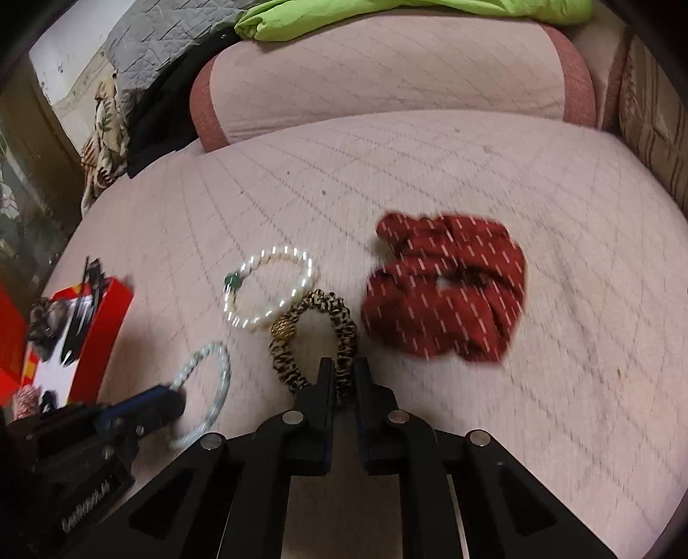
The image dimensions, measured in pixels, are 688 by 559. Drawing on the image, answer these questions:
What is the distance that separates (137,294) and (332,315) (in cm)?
20.4

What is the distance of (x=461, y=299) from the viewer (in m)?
0.101

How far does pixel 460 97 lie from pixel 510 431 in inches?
16.76

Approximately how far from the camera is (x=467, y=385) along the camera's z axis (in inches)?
4.20

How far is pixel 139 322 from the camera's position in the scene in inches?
7.17

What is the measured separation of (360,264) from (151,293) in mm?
190

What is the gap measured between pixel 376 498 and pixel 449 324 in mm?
82

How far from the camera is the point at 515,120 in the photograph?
24.0 centimetres

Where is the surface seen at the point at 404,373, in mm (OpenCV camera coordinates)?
(31, 36, 118)

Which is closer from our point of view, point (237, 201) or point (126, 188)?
point (237, 201)

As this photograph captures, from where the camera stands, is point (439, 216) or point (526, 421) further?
point (439, 216)

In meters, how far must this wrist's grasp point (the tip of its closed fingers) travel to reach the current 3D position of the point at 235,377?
0.061

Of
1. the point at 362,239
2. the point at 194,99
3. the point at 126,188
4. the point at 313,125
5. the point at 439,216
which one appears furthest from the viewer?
the point at 126,188

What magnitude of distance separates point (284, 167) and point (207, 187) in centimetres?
11.4

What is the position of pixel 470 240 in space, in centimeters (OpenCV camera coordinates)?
(6.0, -2.6, 10.9)

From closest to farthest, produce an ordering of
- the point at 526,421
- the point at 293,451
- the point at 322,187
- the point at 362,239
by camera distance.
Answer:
the point at 293,451 → the point at 526,421 → the point at 362,239 → the point at 322,187

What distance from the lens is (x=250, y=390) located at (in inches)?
5.14

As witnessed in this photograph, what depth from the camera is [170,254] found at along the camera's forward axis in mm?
222

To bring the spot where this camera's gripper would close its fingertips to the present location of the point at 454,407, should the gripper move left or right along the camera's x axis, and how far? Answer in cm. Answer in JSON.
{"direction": "right", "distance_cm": 5.0}

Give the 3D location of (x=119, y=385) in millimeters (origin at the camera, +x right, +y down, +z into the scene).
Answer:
(-179, 72, 150)

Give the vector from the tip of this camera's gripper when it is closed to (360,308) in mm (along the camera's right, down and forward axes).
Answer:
(10, -30, 13)

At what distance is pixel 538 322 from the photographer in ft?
0.362

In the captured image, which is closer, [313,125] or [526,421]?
[526,421]

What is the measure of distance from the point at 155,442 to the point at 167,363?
5.8 centimetres

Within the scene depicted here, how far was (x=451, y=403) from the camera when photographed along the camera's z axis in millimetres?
105

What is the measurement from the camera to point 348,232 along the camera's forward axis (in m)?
0.176

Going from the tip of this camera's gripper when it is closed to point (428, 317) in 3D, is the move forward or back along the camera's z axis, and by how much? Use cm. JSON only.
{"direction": "back", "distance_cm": 2.6}
